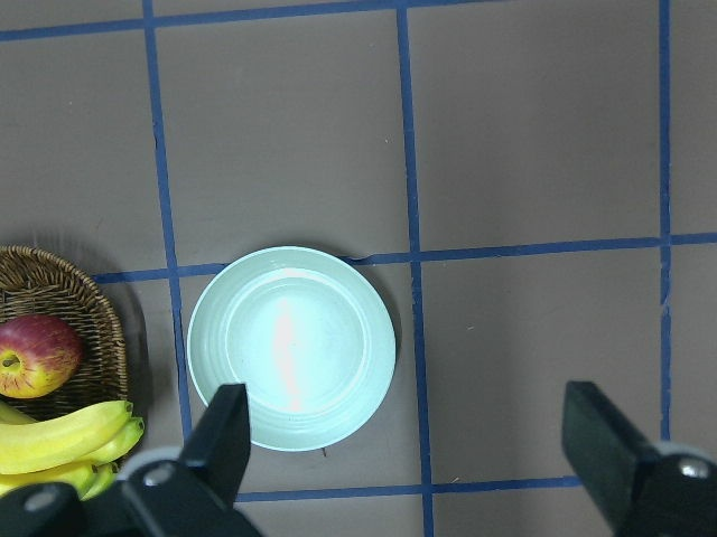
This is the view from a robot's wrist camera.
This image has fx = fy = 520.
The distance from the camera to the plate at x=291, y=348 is 51.4 centimeters.
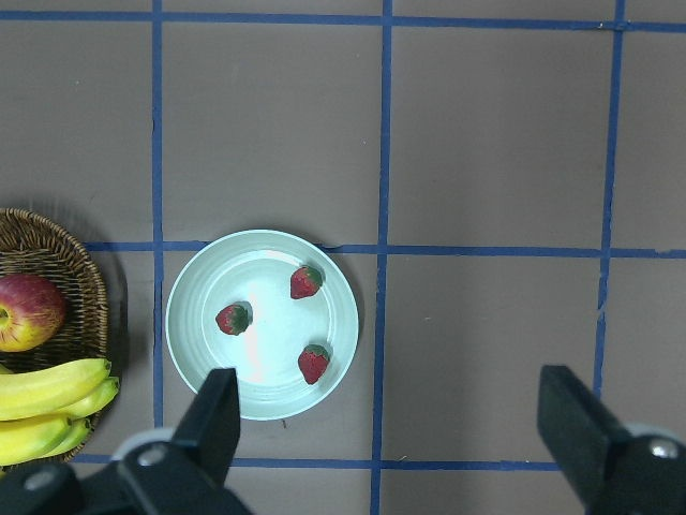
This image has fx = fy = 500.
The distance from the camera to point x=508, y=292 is 53.8 centimeters.
